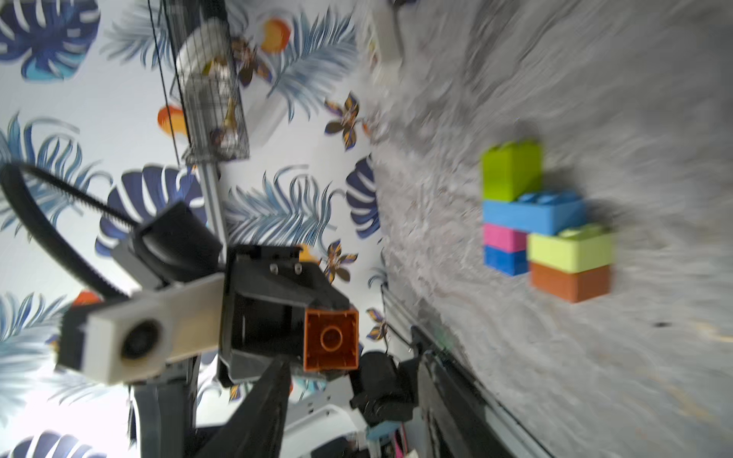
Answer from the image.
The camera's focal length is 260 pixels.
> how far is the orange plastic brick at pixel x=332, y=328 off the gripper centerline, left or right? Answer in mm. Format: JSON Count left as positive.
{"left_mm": 14}
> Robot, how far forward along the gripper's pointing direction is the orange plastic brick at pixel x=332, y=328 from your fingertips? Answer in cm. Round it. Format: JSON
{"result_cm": 4}
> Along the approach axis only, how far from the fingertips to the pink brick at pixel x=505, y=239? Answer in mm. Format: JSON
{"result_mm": 129}
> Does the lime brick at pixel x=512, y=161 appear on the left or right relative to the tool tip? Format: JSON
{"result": "right"}
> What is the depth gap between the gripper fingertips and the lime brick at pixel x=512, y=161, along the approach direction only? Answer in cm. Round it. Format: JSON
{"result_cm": 14}
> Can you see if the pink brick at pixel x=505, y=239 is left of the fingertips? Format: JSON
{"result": false}
